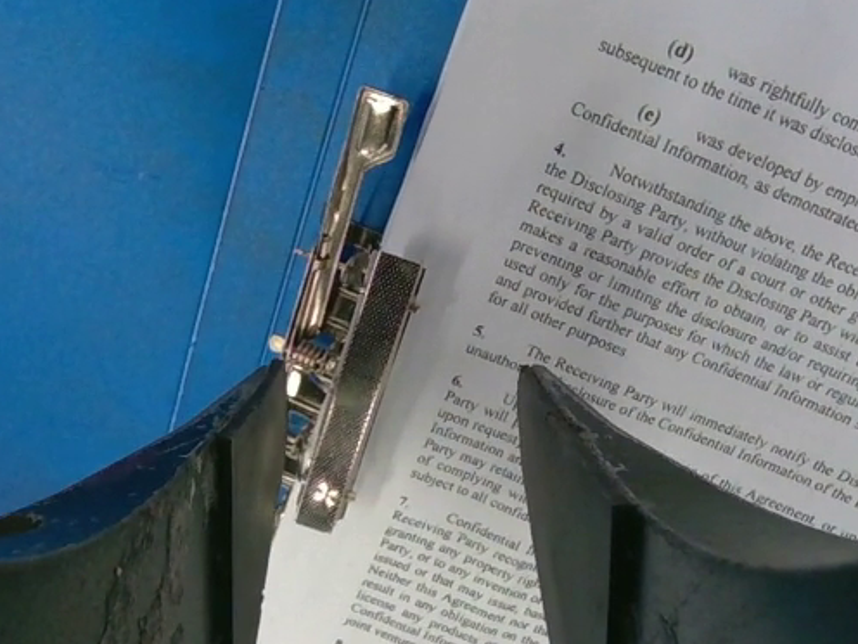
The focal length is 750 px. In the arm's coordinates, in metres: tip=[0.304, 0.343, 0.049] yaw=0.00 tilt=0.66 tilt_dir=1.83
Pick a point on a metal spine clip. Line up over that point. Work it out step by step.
Metal spine clip: at (348, 319)
Where the gripper would land: (428, 330)
Gap right in the image ≈ -0.016 m
Gap up in the image ≈ 0.006 m
Image right, in the arm's axes = (cos(yaw), sin(yaw)) = (cos(0.00), sin(0.00)) = (1.000, 0.000)
Image up, in the arm's axes = (-sin(yaw), cos(yaw)) = (0.000, 1.000)
Move = gap right × image right + gap up × image up = -0.016 × (1.000, 0.000) + 0.006 × (0.000, 1.000) = (-0.016, 0.006) m
Goal = tip + move = (0.304, 0.343) + (-0.016, 0.006) = (0.288, 0.349) m
Length of the move = √((-0.016)² + 0.006²) = 0.017 m
Lined up before moving (within 0.02 m)? 0.017 < 0.02, so yes
